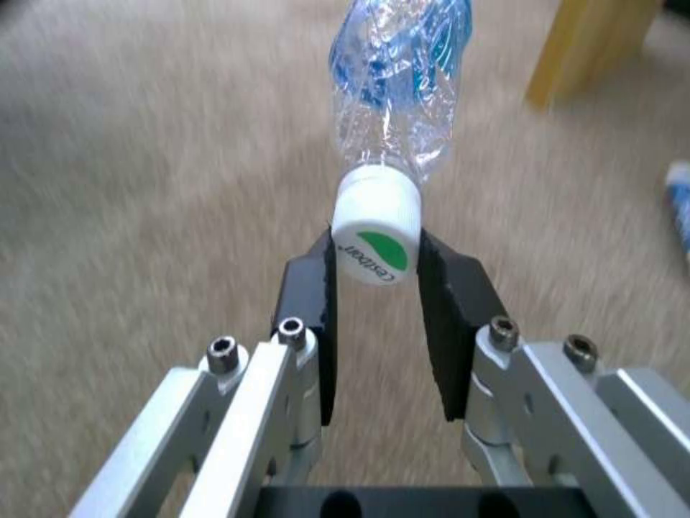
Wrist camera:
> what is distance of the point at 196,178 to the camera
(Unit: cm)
About 25 cm from the camera.
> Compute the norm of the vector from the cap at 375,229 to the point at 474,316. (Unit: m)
It's about 0.04 m.
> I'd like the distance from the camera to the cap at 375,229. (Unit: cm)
The camera is 11 cm from the cap at 375,229.
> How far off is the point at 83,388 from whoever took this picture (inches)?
Roughly 6 in.
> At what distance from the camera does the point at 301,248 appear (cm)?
It's about 22 cm away.
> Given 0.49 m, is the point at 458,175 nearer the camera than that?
yes
